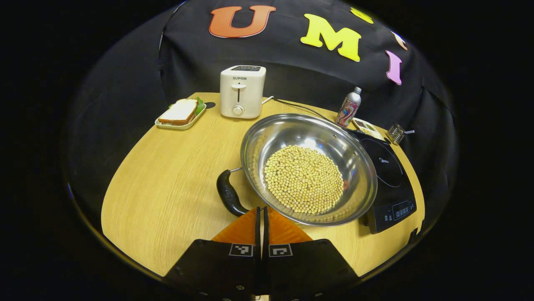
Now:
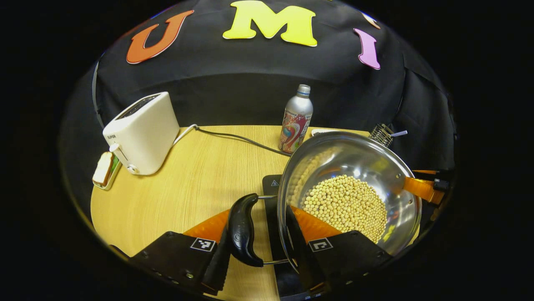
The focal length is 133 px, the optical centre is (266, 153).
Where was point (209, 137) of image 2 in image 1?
[287, 106]
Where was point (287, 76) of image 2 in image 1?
[338, 78]
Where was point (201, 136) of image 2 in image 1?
[280, 104]
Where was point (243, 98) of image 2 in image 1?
[307, 87]
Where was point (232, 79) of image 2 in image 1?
[302, 72]
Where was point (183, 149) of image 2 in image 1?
[272, 109]
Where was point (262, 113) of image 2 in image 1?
[316, 101]
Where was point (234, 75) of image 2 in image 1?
[304, 69]
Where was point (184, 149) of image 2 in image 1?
[273, 109]
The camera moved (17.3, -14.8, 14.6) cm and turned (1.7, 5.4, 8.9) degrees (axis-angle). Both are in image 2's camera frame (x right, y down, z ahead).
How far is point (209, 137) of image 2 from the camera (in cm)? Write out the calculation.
Match in image 1: (287, 106)
Lens distortion: too large to triangulate
Estimated depth ≈ 35.1 cm
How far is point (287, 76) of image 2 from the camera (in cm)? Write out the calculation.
Match in image 1: (338, 78)
Lens distortion: too large to triangulate
Estimated depth ≈ 41.6 cm
